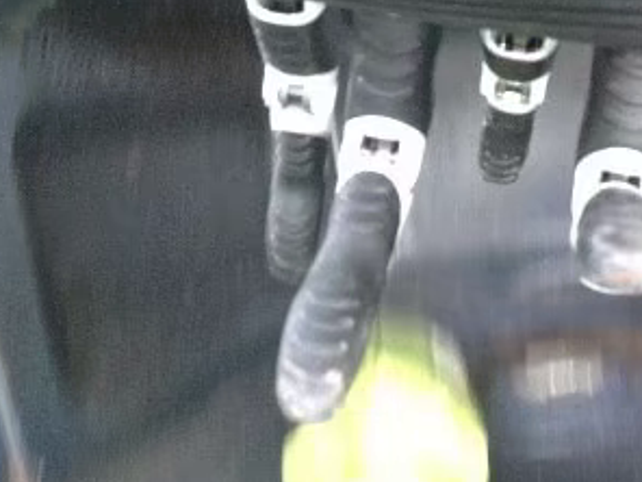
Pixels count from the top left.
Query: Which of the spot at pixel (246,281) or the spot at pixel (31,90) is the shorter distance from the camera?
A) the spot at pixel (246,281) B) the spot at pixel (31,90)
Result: B) the spot at pixel (31,90)
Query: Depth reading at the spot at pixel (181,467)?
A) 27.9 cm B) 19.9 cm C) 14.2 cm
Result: A) 27.9 cm
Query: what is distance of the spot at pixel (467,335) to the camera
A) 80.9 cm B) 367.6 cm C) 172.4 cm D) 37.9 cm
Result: D) 37.9 cm
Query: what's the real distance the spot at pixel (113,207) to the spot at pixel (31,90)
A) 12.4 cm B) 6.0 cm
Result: B) 6.0 cm
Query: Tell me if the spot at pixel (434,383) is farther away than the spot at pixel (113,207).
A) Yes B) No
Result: B) No
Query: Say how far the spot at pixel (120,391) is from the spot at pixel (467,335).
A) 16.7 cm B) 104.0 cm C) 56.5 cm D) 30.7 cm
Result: A) 16.7 cm
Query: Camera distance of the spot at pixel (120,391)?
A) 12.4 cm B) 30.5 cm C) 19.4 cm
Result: B) 30.5 cm
